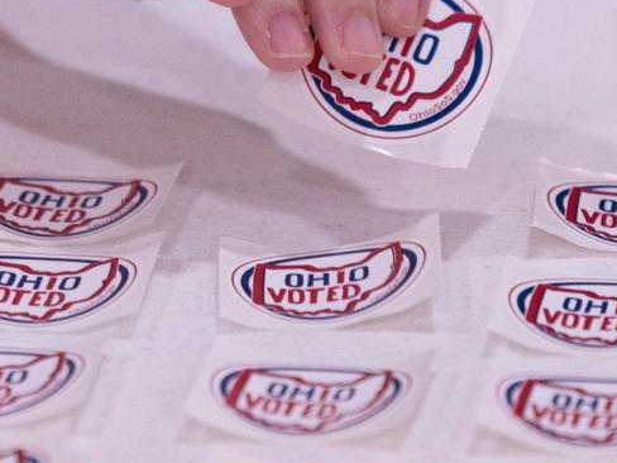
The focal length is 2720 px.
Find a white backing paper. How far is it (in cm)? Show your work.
Position in the image: (414, 82)
Edges: (286, 118), (521, 36)
Apparent size = sqrt((521 - 286)^2 + (118 - 36)^2) = 249 px
True size: about 6.0 cm
Distance = focal length * true size / apparent size = 2720 * 6.0 / 249 = 65.5 cm
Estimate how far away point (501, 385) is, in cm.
61.5
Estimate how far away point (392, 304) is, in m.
0.645
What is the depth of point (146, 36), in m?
0.764
